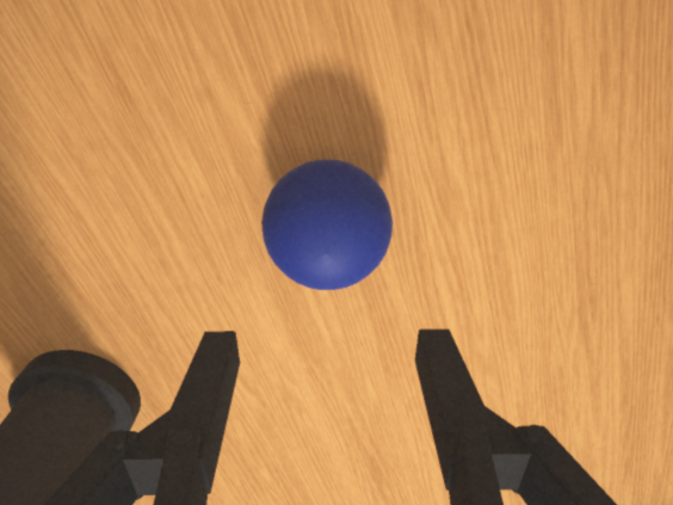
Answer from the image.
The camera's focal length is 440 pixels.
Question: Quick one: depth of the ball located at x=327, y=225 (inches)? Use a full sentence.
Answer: From the viewpoint of this photo, the ball located at x=327, y=225 is 7.9 in away.

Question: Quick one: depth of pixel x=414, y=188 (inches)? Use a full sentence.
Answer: From the viewpoint of this photo, pixel x=414, y=188 is 10.3 in away.

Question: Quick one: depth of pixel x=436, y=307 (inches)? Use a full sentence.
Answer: From the viewpoint of this photo, pixel x=436, y=307 is 12.0 in away.

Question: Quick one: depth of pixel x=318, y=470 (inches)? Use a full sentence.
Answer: From the viewpoint of this photo, pixel x=318, y=470 is 15.4 in away.

